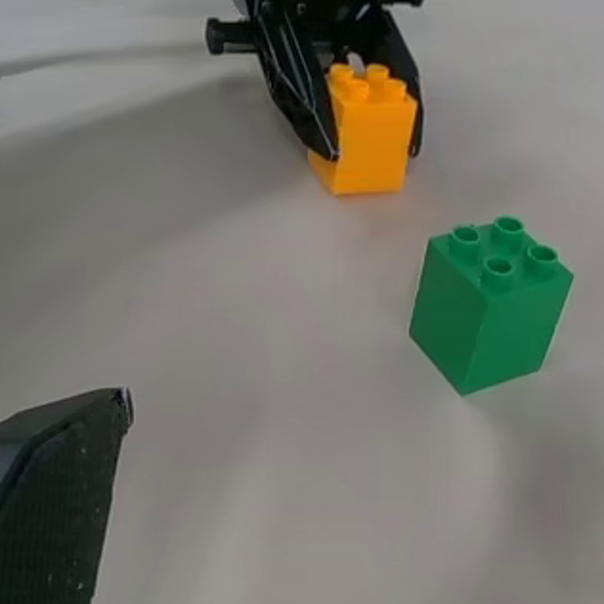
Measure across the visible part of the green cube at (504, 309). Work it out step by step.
True size ≈ 4.2 cm
Edges: (419, 290), (557, 321)
Apparent size = sqrt((557 - 419)^2 + (321 - 290)^2) = 141 px
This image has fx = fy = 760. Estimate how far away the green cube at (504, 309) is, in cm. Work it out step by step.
Distance = focal length * true size / apparent size = 760 * 4.2 / 141 = 22.6 cm
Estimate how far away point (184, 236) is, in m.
0.274
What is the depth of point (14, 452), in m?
0.074
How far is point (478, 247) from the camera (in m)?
0.217
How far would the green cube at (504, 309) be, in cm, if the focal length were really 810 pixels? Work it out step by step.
Distance = focal length * true size / apparent size = 810 * 4.2 / 141 = 24.1 cm
